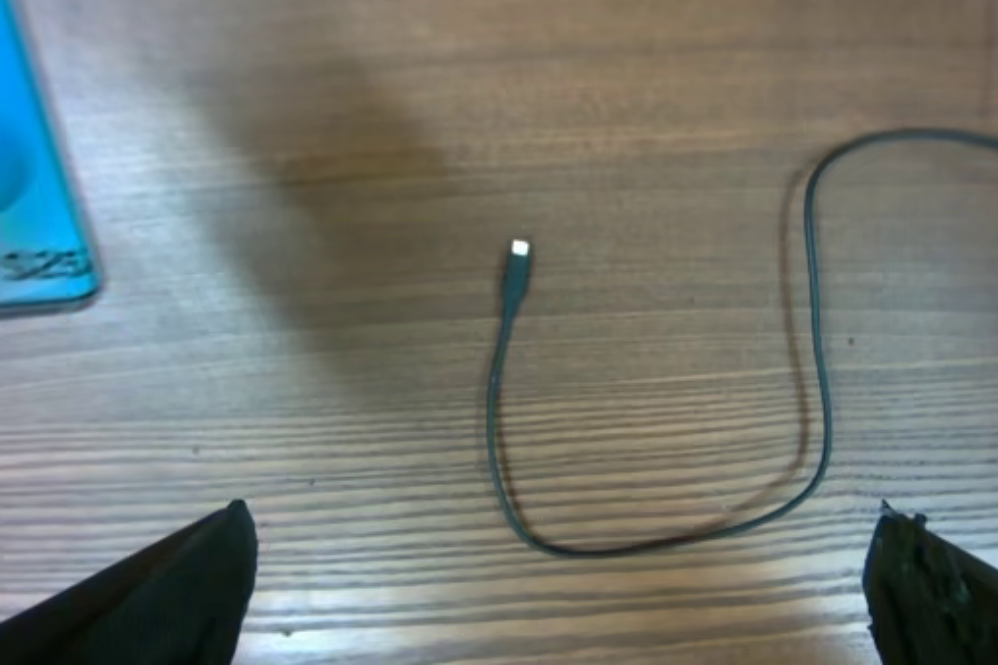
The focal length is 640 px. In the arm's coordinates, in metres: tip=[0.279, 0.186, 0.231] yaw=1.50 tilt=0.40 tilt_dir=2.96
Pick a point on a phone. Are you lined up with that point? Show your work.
Phone: at (16, 252)
Where the gripper would land: (544, 363)
Offset right in the image ≈ -0.154 m
Offset up in the image ≈ 0.049 m
Image right, in the arm's axes = (cos(yaw), sin(yaw)) = (cos(1.50), sin(1.50)) = (0.071, 0.997)
Image up, in the arm's axes = (-sin(yaw), cos(yaw)) = (-0.997, 0.071)
Move = offset right × image right + offset up × image up = -0.154 × (0.071, 0.997) + 0.049 × (-0.997, 0.071) = (-0.060, -0.150) m
Goal = tip + move = (0.279, 0.186) + (-0.060, -0.150) = (0.219, 0.036) m
Length of the move = √((-0.060)² + (-0.150)²) = 0.162 m
Lined up (within 0.02 m)? 0.162 ≥ 0.02, so no
